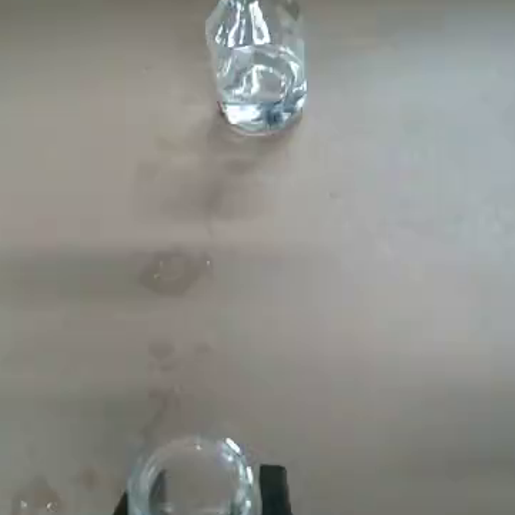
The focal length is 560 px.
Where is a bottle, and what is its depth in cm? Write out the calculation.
Pixel: (257, 73)
Endpoints: (209, 52), (304, 45)
Apparent size = √((304 − 209)² + (52 − 45)²) = 95 px
Actual size ≈ 5.6 cm
Distance from the camera = focal length × actual size ÷ apparent size = 560 × 5.6 ÷ 95 = 33.0 cm
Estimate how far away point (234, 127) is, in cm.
36.0
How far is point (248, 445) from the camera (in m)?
0.269
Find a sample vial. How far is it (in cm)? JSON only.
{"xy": [194, 481], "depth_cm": 12.8}
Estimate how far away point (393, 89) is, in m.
0.355
